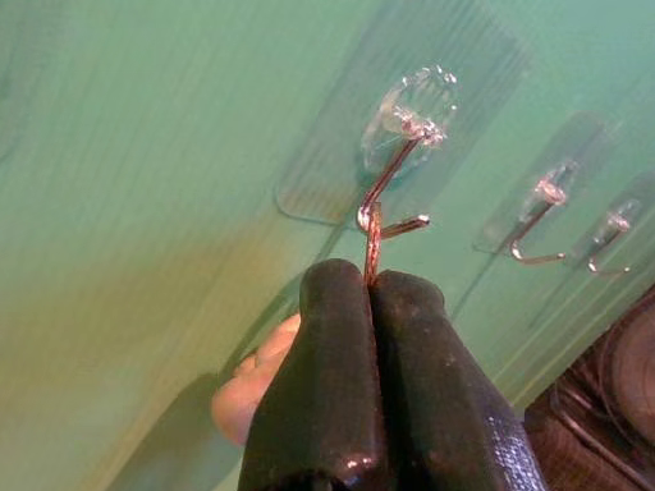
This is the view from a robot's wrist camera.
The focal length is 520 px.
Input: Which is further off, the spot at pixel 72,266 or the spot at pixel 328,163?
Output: the spot at pixel 328,163
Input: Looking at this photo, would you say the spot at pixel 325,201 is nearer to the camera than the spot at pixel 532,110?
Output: yep
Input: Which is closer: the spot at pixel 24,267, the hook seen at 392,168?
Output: the spot at pixel 24,267
